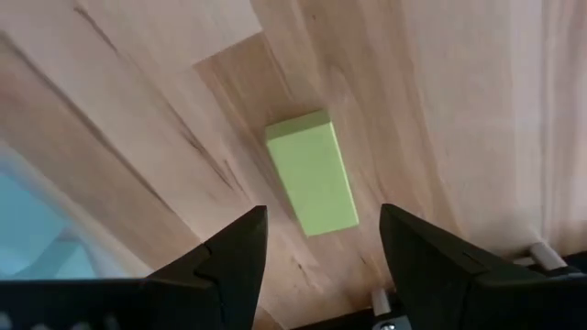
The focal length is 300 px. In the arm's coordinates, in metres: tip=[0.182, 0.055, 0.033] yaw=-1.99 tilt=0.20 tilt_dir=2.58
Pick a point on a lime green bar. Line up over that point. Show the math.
Lime green bar: pixel (312, 172)
Spot straight below the gripper: (325, 172)
Offset right in the picture ≈ -0.005 m
Offset up in the picture ≈ 0.000 m
Picture right, in the arm's axes = (cos(yaw), sin(yaw)) = (cos(-1.99), sin(-1.99)) = (-0.407, -0.913)
Picture up, in the arm's axes = (-sin(yaw), cos(yaw)) = (0.913, -0.407)
Move = offset right × picture right + offset up × picture up = -0.005 × (-0.407, -0.913) + 0.000 × (0.913, -0.407) = (0.002, 0.005) m
New position = tip + move = (0.182, 0.055) + (0.002, 0.005) = (0.184, 0.060) m
Distance to move = √(0.002² + 0.005²) = 0.005 m
Lined up already (within 0.02 m)? 0.005 < 0.02, so yes
